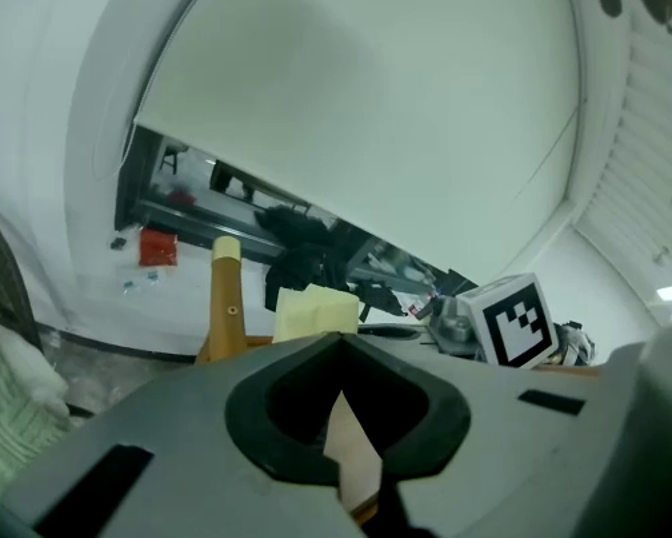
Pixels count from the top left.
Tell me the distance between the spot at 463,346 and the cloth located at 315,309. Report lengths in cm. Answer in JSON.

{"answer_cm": 12.4}

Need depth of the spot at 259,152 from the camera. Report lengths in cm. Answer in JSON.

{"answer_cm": 41.3}

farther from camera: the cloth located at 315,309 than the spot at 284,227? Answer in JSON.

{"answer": false}

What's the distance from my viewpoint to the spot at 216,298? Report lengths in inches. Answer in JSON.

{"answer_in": 6.0}

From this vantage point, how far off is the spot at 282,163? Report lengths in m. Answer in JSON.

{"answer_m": 0.452}

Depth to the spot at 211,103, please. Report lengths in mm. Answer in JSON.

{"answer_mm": 294}

